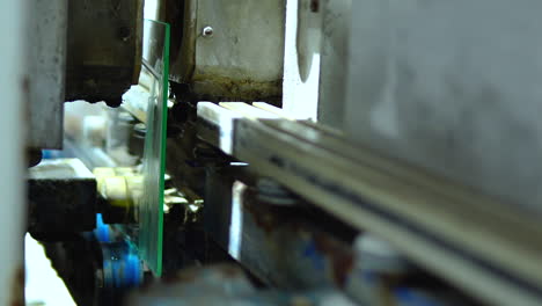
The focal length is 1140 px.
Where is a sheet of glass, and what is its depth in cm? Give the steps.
Pixel: (153, 143)
Edge pixels: (153, 272), (155, 22)
Span in the image = sqrt((155 - 153)^2 + (272 - 22)^2) = 250 px
Real span: about 32.0 cm
Depth = focal length * real span / span in the image = 1140 * 32.0 / 250 = 145.9 cm
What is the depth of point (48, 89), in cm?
121.2
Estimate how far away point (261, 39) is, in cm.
158.4
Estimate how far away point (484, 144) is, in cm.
98.1
